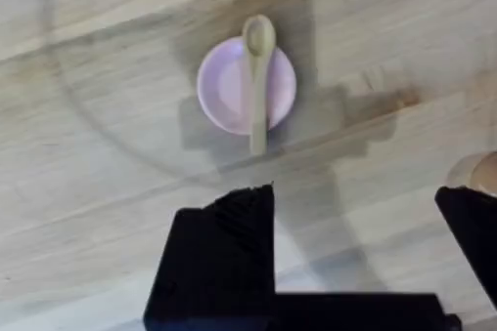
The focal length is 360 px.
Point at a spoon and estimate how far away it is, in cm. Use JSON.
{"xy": [259, 31], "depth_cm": 26.1}
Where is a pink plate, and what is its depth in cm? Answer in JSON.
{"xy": [224, 78], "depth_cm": 28.2}
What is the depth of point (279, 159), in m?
0.324
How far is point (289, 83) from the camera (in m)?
0.286
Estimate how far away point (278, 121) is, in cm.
29.7
